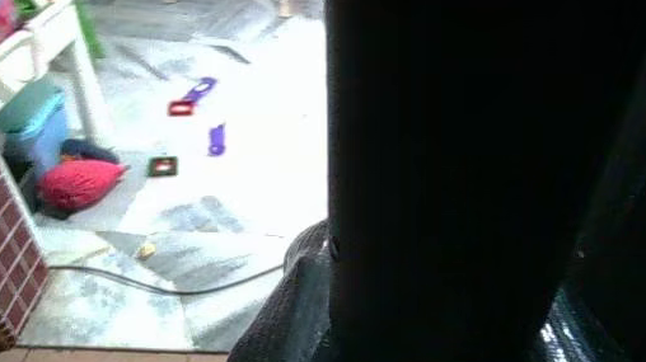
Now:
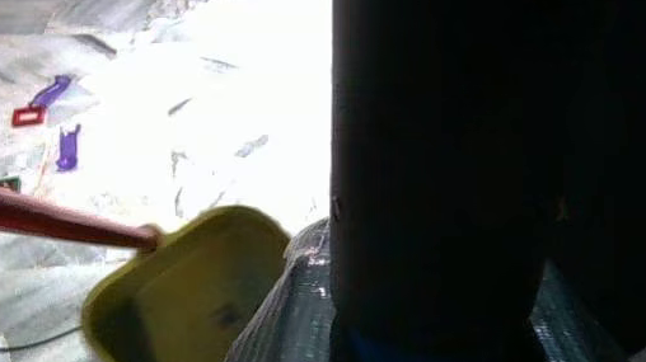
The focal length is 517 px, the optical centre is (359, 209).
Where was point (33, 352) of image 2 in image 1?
[198, 298]
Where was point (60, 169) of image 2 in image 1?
[211, 154]
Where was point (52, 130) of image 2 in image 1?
[202, 121]
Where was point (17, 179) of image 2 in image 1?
[175, 158]
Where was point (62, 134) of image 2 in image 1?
[212, 126]
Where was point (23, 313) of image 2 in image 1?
[187, 266]
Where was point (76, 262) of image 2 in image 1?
[229, 231]
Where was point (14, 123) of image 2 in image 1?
[170, 113]
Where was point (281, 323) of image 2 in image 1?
on the gripper
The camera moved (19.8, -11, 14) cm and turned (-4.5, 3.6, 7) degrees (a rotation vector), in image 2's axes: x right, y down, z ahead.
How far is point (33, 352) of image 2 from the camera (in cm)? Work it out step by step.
Same point in image 1: (198, 298)
Lens distortion: small
Without the rotation = (198, 298) rotated by (4.5, -3.6, -7) degrees = (174, 279)
Parallax in x = 174 - 33 = 141 px
Pixels from centre = 174 - 359 = -185 px
Depth = (focal length · move right - pixels from centre · move ahead) / parallax = (517 · 19.8 - (-185) · 14) / 141 = (10236.6 - (-2590)) / 141 = 12826.6 / 141 = 91.0 cm
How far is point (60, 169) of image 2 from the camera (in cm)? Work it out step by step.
Same point in image 1: (211, 154)
Lens distortion: small
Without the rotation = (211, 154) rotated by (4.5, -3.6, -7) degrees = (165, 132)
Parallax in x = 165 - 60 = 105 px
Pixels from centre = 165 - 359 = -194 px
Depth = (focal length · move right - pixels from centre · move ahead) / parallax = (517 · 19.8 - (-194) · 14) / 105 = (10236.6 - (-2716)) / 105 = 12952.6 / 105 = 123.4 cm
